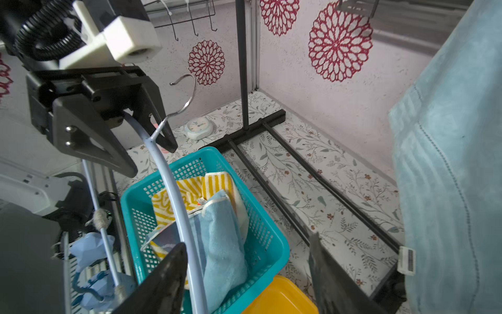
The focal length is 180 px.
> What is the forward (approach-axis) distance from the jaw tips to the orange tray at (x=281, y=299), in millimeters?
143 millimeters.
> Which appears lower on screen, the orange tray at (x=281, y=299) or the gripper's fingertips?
In the photo, the orange tray at (x=281, y=299) appears lower than the gripper's fingertips.
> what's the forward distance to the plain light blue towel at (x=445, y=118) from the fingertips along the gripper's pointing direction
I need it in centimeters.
The plain light blue towel at (x=445, y=118): 15.6 centimeters.
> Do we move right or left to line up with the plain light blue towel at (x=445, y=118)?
Right, that's it.
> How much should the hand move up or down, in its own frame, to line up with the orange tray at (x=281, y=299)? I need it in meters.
Move the gripper 0.338 meters down.
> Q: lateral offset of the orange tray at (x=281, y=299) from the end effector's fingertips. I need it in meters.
Approximately 0.067 meters to the right.
